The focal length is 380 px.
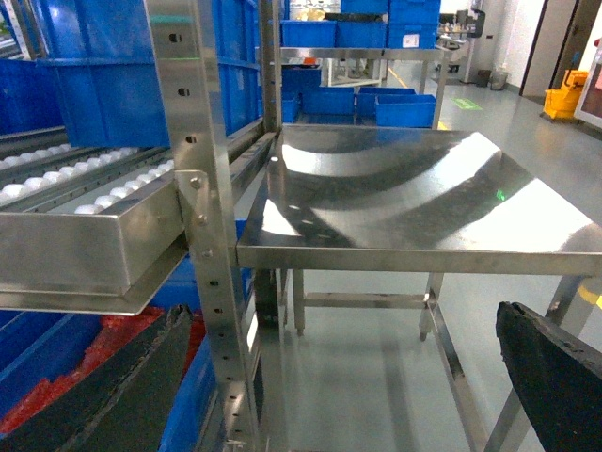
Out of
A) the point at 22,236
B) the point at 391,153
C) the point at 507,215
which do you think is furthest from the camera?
the point at 391,153

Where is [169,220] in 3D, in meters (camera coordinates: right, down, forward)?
(-0.151, -0.014, 0.412)

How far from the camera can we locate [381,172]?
2.572 feet

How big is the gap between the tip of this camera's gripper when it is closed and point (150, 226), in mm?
318

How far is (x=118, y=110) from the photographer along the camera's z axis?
751 mm

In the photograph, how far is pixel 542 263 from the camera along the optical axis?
0.515 meters

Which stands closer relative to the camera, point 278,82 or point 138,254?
point 138,254

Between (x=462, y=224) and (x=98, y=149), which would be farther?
(x=98, y=149)

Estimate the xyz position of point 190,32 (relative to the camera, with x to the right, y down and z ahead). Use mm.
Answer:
(-108, -186, 346)

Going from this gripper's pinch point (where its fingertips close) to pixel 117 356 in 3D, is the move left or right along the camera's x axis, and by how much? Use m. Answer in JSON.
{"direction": "left", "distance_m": 0.049}

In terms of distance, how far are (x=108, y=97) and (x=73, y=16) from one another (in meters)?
0.143

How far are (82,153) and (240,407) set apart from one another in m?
0.611

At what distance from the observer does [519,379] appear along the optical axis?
91mm

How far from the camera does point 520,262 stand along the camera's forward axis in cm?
51.6

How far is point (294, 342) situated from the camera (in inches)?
56.43

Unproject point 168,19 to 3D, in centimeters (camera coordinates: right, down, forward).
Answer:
(-12.5, -19.4, 33.9)

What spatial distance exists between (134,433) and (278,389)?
2.159ft

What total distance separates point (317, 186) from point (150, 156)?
1.186 ft

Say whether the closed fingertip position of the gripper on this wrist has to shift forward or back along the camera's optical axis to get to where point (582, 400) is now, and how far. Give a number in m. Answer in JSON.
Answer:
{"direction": "back", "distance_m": 0.029}

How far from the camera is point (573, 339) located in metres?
0.083

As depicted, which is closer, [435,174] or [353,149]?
[435,174]

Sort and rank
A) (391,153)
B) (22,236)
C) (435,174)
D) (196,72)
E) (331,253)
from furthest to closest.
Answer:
(391,153) → (435,174) → (331,253) → (196,72) → (22,236)

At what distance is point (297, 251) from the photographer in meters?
0.522

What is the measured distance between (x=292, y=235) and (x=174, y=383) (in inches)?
18.22

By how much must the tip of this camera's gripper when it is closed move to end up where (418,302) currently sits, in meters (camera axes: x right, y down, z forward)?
(0.382, 0.221, 1.238)

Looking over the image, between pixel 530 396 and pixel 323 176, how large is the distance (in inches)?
27.25

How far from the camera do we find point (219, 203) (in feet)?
1.456
